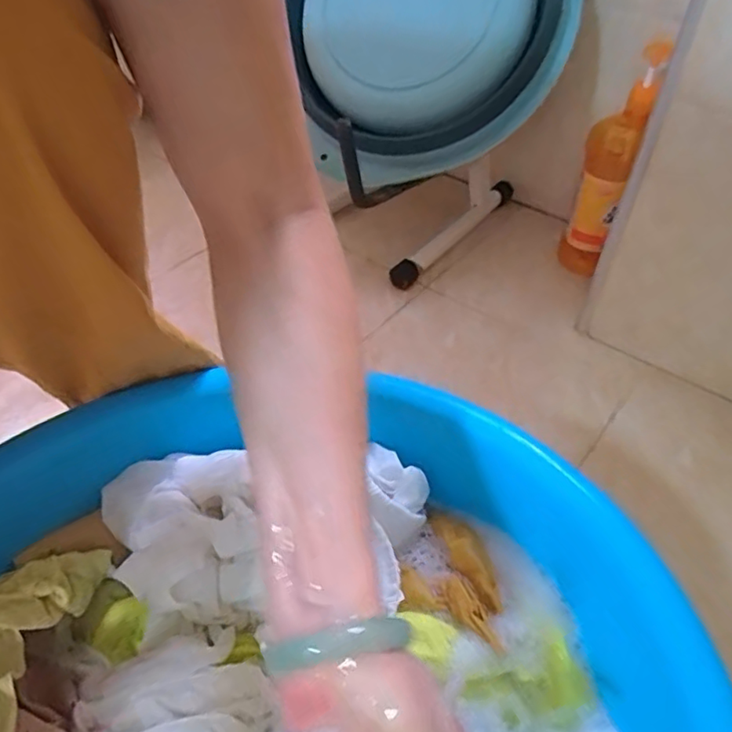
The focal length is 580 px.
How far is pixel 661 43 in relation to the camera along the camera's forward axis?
0.629 m

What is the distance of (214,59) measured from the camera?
0.246 m

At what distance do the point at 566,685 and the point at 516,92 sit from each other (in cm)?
60.0

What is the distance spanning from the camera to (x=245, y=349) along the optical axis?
29.6 cm

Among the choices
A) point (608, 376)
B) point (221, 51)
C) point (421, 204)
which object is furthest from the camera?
point (421, 204)

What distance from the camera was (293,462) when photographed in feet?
0.902

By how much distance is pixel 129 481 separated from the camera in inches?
16.51

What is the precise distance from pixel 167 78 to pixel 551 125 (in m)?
0.727

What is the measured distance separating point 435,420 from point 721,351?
0.385m

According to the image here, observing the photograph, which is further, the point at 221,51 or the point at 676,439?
the point at 676,439

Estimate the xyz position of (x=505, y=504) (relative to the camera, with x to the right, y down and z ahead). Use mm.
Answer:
(101, 100, 405)

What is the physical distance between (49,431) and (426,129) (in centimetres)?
51.5

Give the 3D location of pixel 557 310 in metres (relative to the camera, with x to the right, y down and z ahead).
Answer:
(0.253, -0.072, 0.754)

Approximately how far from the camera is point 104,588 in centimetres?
39.3

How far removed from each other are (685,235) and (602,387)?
183 millimetres

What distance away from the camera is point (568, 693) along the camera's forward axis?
34.1 cm

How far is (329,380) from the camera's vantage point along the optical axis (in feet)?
0.936

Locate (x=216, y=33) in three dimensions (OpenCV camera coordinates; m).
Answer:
(-0.058, -0.130, 0.242)

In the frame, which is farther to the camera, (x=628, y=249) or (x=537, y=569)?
(x=628, y=249)

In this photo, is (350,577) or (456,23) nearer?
(350,577)

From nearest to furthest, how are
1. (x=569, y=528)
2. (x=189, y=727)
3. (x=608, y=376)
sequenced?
(x=189, y=727) → (x=569, y=528) → (x=608, y=376)

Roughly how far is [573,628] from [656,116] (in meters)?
0.468

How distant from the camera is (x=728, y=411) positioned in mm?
620
